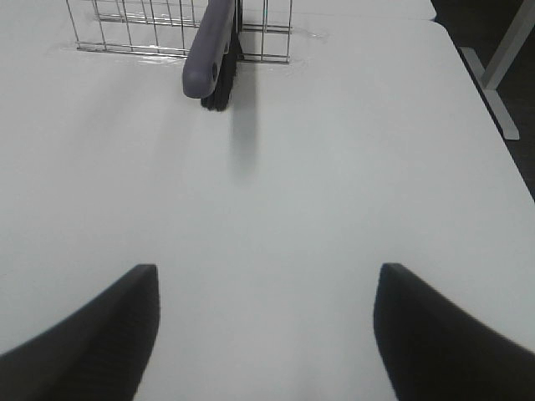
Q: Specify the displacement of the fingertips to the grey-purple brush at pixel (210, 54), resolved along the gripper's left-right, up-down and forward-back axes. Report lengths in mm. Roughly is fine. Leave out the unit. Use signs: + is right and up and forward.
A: -44, +49, +283
